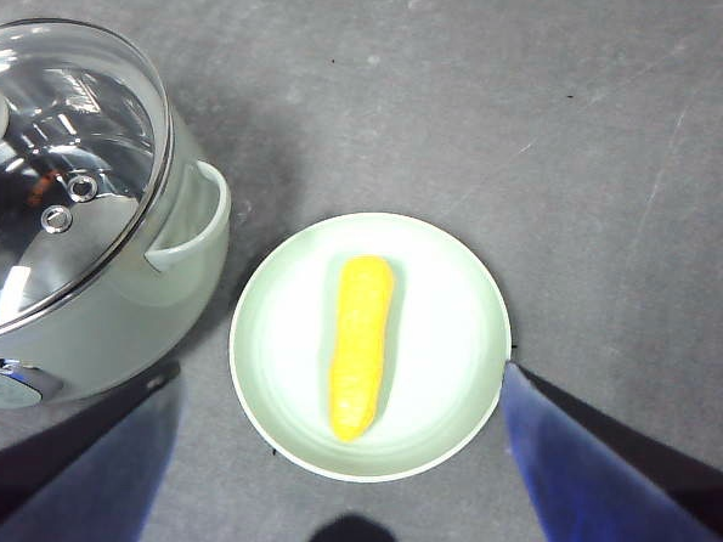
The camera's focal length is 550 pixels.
Measuring the gap starting at the gripper and ending at the lid, which direction would the ruler point, from the camera's view, right or left? Answer: Left
If the lid were nudged toward the picture's centre line, which way would it travel, right or left? Answer: Right
